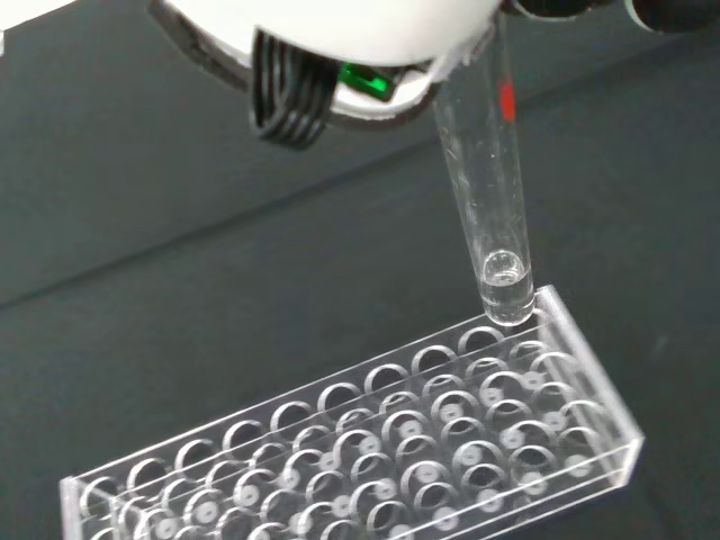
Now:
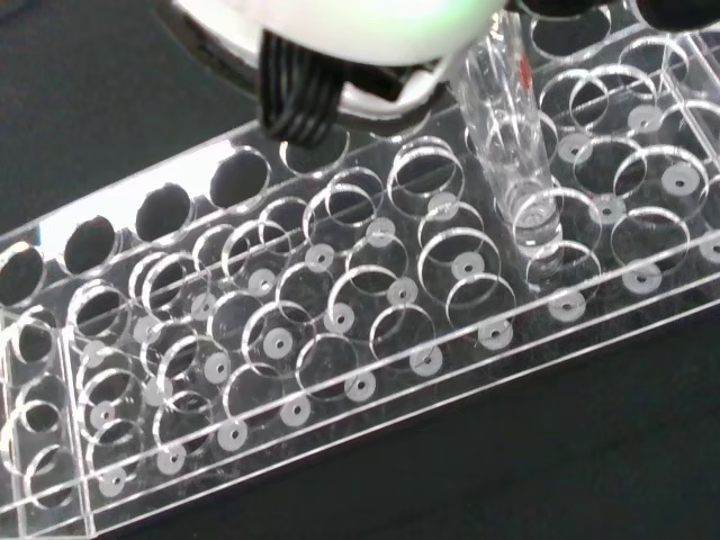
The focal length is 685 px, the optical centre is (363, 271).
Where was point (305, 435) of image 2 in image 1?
out of view
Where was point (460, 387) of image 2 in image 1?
out of view
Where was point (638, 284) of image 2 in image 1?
[535, 493]
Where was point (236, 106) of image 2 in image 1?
[277, 348]
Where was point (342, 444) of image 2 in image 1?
out of view
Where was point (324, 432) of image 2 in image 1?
out of view
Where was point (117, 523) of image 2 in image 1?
out of view
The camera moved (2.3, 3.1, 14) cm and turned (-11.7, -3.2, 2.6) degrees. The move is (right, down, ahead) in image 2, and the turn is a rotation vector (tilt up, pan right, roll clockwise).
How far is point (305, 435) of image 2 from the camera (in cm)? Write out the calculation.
Match in image 1: out of view, so can't triangulate
Estimated depth ≈ 23.0 cm
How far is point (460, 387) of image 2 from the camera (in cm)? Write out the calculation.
Match in image 1: out of view, so can't triangulate
Estimated depth ≈ 22.0 cm
